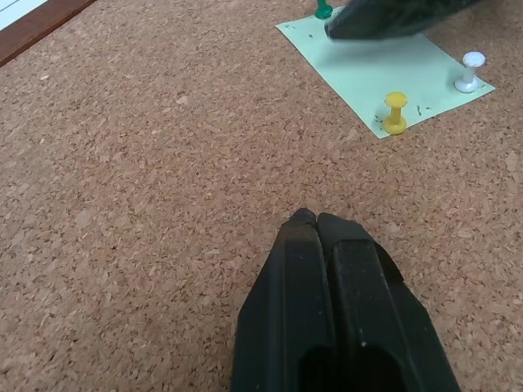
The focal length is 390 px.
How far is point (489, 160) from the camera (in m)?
0.120
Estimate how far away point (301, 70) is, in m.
0.147
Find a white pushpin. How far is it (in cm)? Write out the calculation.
Pixel: (467, 84)
Edges: (463, 91), (477, 53)
Apparent size = √((477 − 463)² + (91 − 53)²) = 40 px
Actual size ≈ 1.4 cm
Depth = focal length × actual size / apparent size = 390 × 1.4 / 40 = 13.7 cm
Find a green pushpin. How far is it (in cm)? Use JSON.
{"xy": [323, 12], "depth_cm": 16.5}
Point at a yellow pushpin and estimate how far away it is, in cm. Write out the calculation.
Pixel: (395, 125)
Edges: (394, 134), (396, 92)
Apparent size = √((396 − 394)² + (134 − 92)²) = 42 px
Actual size ≈ 1.4 cm
Depth = focal length × actual size / apparent size = 390 × 1.4 / 42 = 13.0 cm
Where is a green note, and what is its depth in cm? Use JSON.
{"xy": [362, 71], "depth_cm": 14.5}
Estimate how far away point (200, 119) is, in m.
0.133
